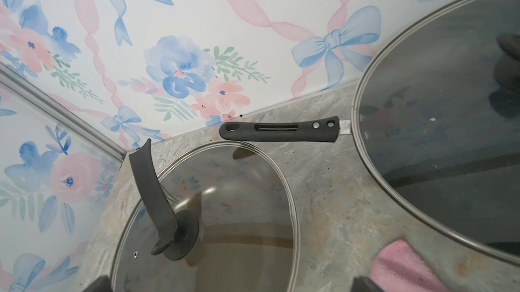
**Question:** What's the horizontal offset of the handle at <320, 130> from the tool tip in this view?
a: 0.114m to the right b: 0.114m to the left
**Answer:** a: 0.114m to the right

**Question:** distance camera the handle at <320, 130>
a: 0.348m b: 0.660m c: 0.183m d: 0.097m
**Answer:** a: 0.348m

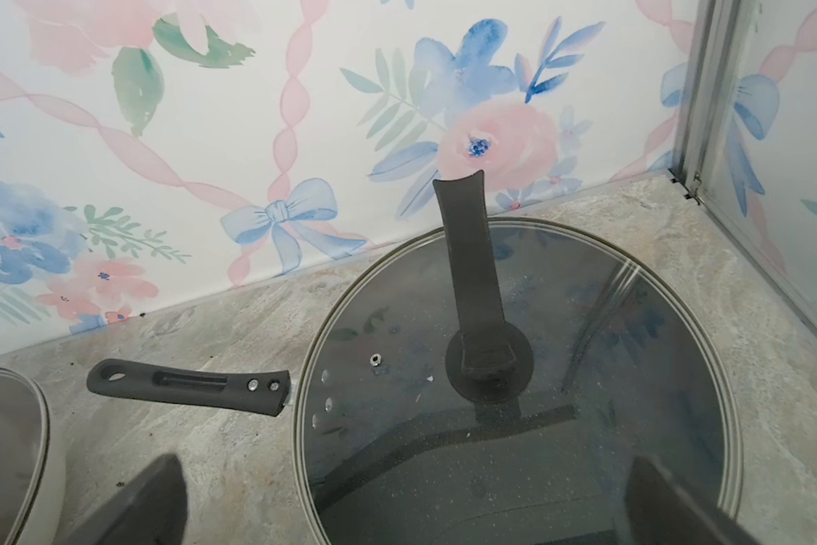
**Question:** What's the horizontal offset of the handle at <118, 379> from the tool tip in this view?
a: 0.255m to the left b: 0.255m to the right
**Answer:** a: 0.255m to the left

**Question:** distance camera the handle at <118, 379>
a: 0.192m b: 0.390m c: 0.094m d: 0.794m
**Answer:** b: 0.390m

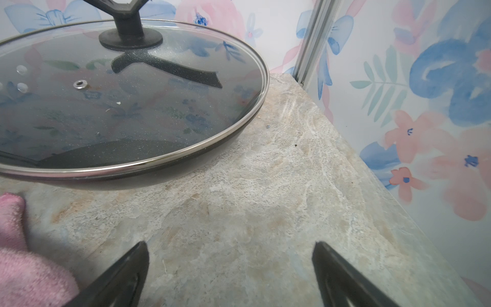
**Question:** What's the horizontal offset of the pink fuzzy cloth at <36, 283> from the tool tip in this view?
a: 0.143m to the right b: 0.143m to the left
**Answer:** b: 0.143m to the left

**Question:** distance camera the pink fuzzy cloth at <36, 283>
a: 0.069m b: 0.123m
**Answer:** b: 0.123m

